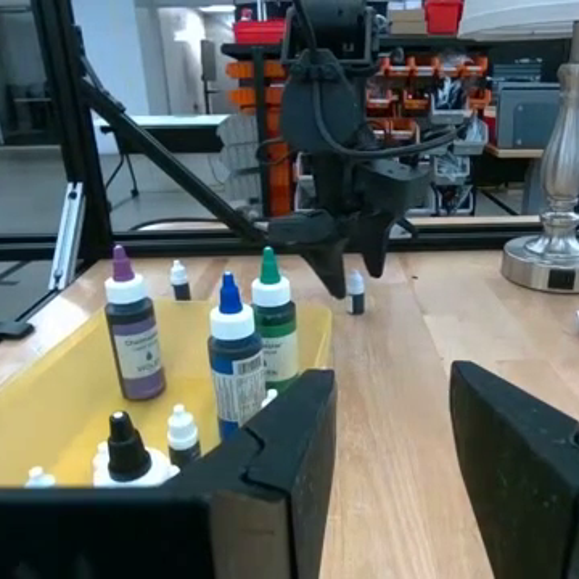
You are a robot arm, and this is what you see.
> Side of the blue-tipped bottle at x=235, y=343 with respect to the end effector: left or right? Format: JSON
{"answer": "left"}
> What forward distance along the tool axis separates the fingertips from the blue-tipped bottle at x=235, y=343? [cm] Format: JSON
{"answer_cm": 19.0}
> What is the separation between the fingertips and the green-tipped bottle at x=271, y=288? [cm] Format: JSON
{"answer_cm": 26.2}
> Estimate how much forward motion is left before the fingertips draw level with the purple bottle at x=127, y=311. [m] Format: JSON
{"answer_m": 0.249}
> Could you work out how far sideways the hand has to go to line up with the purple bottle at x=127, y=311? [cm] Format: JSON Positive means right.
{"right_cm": -16.7}
